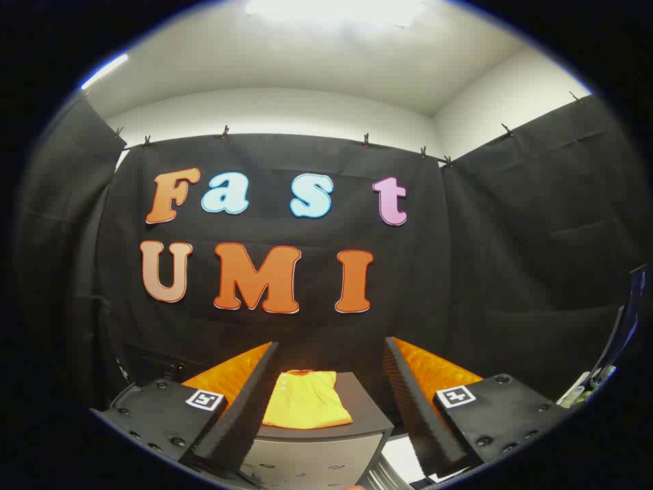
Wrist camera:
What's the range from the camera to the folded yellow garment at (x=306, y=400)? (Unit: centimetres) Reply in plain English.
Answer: Looks like 40 cm.
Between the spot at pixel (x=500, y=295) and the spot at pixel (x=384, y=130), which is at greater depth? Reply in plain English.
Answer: The spot at pixel (x=384, y=130), I'd say.
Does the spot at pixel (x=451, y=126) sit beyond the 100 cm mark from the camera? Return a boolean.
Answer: True
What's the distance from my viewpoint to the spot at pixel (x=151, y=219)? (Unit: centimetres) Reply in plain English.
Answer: Roughly 92 cm.
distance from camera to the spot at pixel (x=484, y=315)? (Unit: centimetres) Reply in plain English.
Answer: 84 cm or so.
